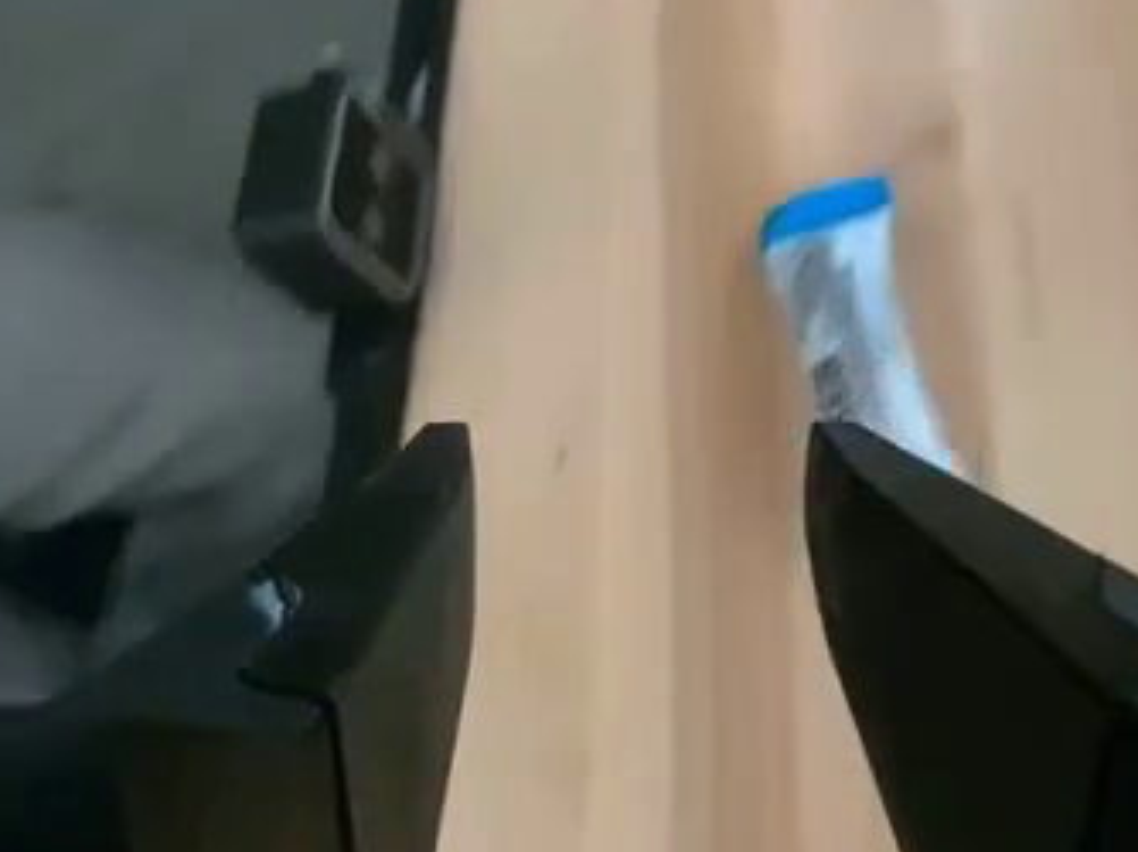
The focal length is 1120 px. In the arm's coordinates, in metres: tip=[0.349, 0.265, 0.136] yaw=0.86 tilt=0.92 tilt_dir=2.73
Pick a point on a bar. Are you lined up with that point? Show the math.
Bar: pixel (850, 318)
Where the gripper would land if lowered straight down: (871, 697)
Offset right in the image ≈ 0.007 m
Offset up in the image ≈ 0.076 m
Image right, in the arm's axes = (cos(yaw), sin(yaw)) = (cos(0.86), sin(0.86)) = (0.652, 0.758)
Image up, in the arm's axes = (-sin(yaw), cos(yaw)) = (-0.758, 0.652)
Move = offset right × image right + offset up × image up = 0.007 × (0.652, 0.758) + 0.076 × (-0.758, 0.652) = (-0.053, 0.055) m
Goal = tip + move = (0.349, 0.265) + (-0.053, 0.055) = (0.296, 0.320) m
Distance to move = √((-0.053)² + 0.055²) = 0.076 m
Lined up (within 0.02 m)? 0.076 ≥ 0.02, so no
